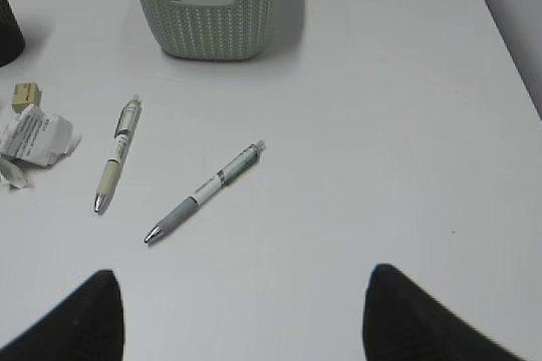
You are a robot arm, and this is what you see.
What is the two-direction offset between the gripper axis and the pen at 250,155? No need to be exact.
To center the pen at 250,155 on the tool axis, the gripper moves 10 mm right and 71 mm down.

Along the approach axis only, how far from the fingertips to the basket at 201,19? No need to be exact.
The approach depth from the fingertips to the basket at 201,19 is about 415 mm.

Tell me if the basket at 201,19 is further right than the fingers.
nope

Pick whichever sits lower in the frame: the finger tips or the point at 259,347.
In the frame, the point at 259,347 appears lower than the finger tips.

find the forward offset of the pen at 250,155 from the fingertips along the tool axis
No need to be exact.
Moving straight along its axis, the tool tip reaches the level of the pen at 250,155 after 316 mm.

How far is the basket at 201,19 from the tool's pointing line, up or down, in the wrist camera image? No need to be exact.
Aligning the fingers with the basket at 201,19, as seen in the wrist camera, takes a vertical move of 36 mm up.

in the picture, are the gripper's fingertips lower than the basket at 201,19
Yep.

